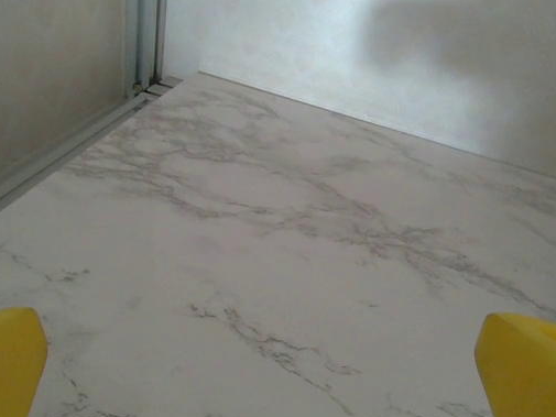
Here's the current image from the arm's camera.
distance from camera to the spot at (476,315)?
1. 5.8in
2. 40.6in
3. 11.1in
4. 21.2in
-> 3. 11.1in
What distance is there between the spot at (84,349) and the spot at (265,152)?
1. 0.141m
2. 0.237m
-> 2. 0.237m
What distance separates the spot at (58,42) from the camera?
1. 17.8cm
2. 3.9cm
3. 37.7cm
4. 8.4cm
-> 3. 37.7cm
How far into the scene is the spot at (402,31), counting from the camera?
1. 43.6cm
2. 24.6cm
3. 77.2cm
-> 1. 43.6cm
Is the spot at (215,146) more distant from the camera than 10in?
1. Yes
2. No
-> 1. Yes
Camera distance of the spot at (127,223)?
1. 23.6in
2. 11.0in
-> 2. 11.0in
